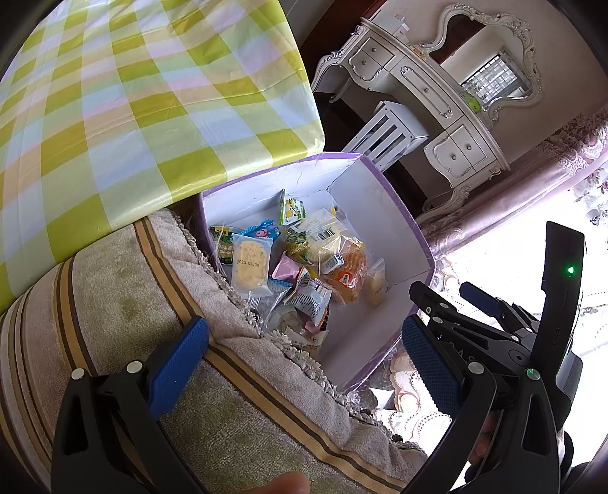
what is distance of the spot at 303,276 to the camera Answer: 320 millimetres
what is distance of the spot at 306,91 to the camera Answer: 257 millimetres
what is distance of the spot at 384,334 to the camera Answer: 279 millimetres
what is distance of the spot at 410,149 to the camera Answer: 1076 millimetres
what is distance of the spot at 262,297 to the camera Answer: 268 millimetres
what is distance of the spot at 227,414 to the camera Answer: 77 millimetres
